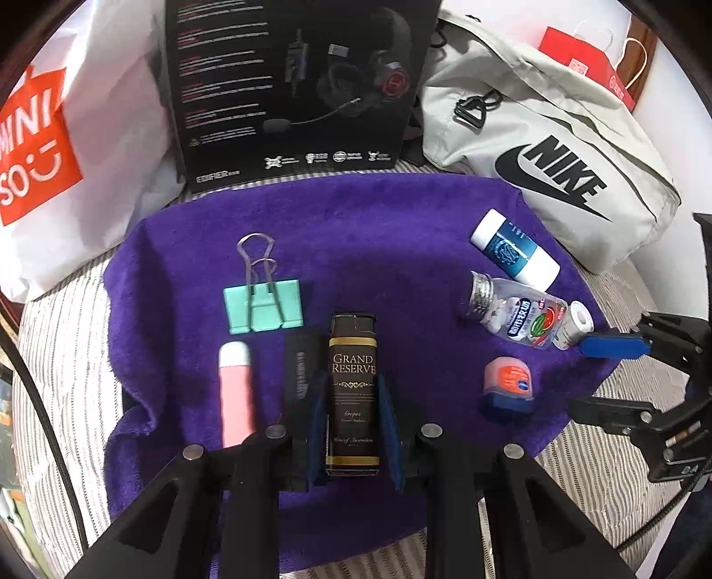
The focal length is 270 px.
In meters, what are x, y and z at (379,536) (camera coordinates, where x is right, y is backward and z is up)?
(0.013, -0.099, -0.111)

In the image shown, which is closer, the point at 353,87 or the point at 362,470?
the point at 362,470

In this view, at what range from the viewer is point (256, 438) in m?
0.07

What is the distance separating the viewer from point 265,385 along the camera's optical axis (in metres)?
0.13

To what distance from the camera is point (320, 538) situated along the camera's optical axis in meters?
0.10

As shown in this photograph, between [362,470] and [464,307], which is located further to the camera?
[464,307]

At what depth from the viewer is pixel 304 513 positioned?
10.3 cm

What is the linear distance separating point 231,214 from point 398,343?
136 millimetres

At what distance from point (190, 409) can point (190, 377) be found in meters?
0.02

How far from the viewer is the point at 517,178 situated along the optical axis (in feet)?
0.70

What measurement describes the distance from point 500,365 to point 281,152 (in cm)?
23.6

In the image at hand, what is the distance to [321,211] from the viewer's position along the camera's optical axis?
0.19 meters

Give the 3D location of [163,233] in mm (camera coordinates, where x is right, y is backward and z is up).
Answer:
(-125, -145, 50)

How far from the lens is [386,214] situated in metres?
0.20

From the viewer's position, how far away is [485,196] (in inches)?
8.78

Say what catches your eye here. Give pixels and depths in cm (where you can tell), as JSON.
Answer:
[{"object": "mint binder clip", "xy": [263, 307], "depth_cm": 14.3}, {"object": "purple towel", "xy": [378, 232], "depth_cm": 19.9}, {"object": "pink tube", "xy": [235, 392], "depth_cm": 12.0}, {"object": "black headset box", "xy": [298, 89], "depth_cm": 16.0}, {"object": "red paper bag", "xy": [587, 62]}, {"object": "white Miniso bag", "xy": [40, 147]}]

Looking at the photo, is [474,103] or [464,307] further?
[474,103]

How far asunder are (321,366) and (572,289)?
22.0 centimetres
